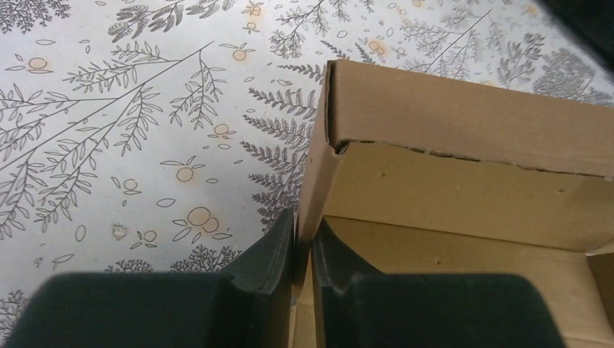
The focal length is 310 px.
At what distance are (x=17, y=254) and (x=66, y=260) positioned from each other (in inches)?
0.74

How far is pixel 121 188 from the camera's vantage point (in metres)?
0.15

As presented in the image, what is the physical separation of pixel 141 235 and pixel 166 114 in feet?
0.22

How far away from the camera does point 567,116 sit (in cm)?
10.0

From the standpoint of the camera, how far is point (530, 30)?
318mm

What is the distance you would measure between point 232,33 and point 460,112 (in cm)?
16.6

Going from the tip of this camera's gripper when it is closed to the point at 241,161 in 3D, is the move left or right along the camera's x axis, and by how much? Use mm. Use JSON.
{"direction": "left", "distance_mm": 36}

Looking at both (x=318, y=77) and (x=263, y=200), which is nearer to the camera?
(x=263, y=200)

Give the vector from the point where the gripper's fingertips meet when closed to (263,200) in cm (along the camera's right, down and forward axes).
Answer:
(-2.3, -0.6, 2.5)

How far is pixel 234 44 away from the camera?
0.669ft

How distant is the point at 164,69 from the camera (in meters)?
0.18

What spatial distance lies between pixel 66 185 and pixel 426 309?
0.17 m

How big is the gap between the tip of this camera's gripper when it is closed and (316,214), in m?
0.05

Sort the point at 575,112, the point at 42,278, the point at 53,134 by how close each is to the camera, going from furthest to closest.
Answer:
the point at 53,134, the point at 42,278, the point at 575,112

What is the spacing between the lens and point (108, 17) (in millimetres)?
184

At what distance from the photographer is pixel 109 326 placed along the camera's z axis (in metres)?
0.03

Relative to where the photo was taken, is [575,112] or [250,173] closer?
[575,112]

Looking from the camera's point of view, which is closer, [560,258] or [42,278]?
[42,278]

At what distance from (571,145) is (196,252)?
15.7 centimetres

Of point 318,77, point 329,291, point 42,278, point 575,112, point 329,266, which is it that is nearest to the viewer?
point 329,291

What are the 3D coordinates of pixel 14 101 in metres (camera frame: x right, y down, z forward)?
(-0.147, -0.038, 0.154)

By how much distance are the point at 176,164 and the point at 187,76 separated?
5.7 cm

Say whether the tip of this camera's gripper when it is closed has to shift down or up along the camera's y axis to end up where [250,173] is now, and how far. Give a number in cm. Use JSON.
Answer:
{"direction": "up", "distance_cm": 2.1}

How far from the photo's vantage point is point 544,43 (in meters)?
0.32

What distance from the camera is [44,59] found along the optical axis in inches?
6.49

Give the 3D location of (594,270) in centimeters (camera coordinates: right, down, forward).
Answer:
(16.0, 5.2, 17.2)

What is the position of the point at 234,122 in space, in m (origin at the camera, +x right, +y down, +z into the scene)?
(-0.044, -0.033, 0.185)
